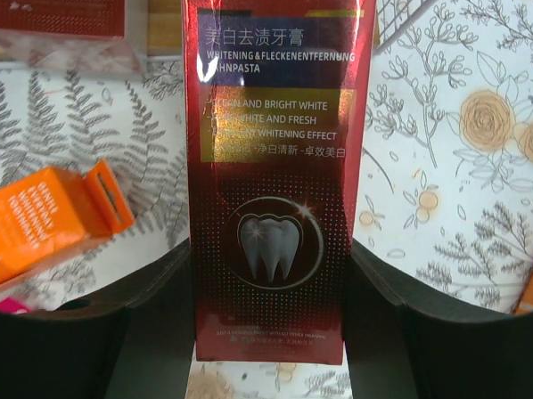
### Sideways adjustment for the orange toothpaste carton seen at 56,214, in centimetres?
Best guess: 9.6 cm to the left.

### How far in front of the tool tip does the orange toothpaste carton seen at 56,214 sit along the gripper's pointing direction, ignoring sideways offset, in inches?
Roughly 0.4 in.

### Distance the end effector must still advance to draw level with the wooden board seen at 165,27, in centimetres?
About 10.2 cm, forward only.

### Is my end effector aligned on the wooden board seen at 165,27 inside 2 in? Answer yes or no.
no

